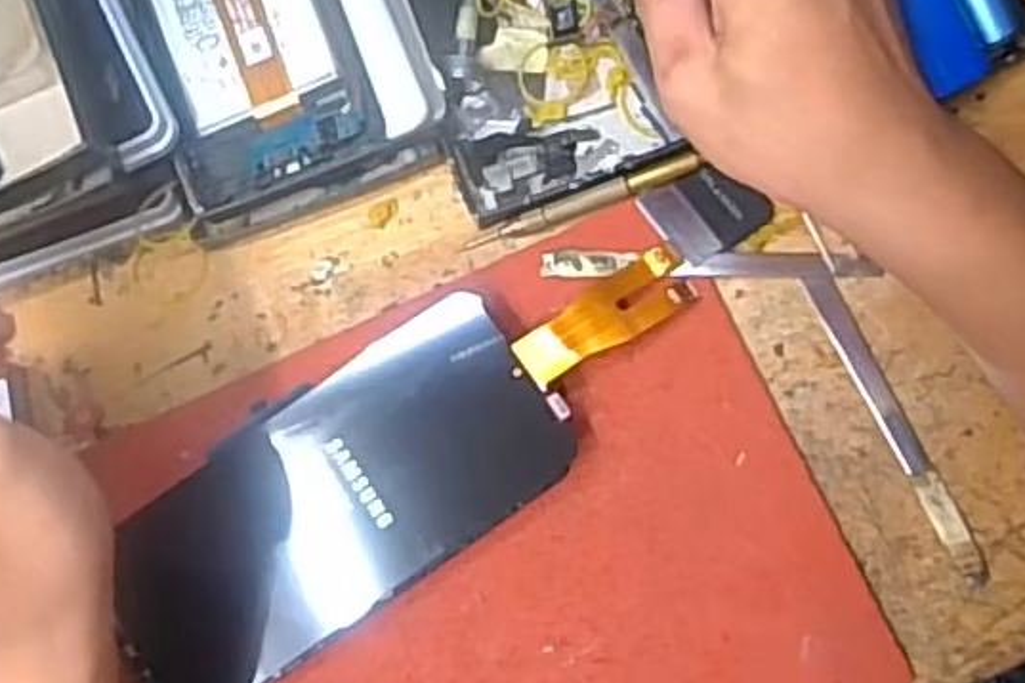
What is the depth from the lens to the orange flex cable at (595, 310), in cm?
40.8
